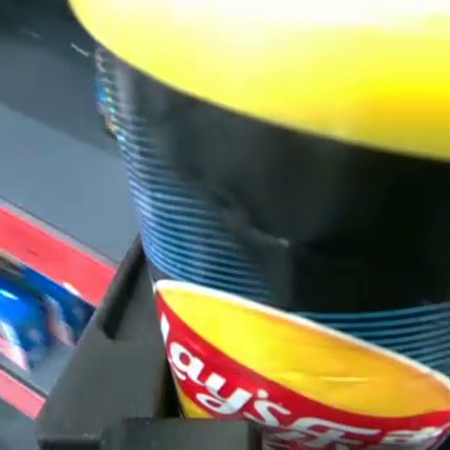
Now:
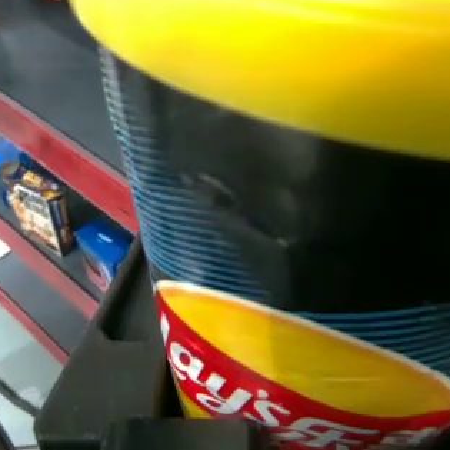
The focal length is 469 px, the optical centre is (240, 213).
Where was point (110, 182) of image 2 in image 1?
[17, 224]
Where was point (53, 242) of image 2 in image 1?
out of view
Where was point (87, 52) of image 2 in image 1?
out of view
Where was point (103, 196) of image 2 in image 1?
[8, 240]
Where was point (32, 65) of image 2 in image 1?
out of view
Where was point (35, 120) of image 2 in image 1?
out of view
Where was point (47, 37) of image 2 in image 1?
out of view
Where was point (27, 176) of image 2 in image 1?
out of view
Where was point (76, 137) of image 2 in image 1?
out of view
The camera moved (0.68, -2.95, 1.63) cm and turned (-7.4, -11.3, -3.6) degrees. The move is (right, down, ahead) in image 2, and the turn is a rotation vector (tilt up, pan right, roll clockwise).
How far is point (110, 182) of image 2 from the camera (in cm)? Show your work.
Match in image 1: (17, 224)
Lens distortion: small
Corrected for the turn = (17, 224) rotated by (7.4, 11.3, 3.6) degrees = (122, 154)
Parallax in y = 154 - 182 = -28 px
Pixels from centre = 154 - 213 = -59 px
Depth = (focal length * move down - pixels from centre * move ahead) / parallax = (469 * (-2.95) - (-59) * 1.63) / (-28) = (-1383.55 - (-96.17)) / (-28) = -1287.38 / (-28) = 46.0 cm
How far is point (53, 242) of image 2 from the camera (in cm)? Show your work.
Match in image 1: out of view, so can't triangulate
Depth by eye: about 82.9 cm
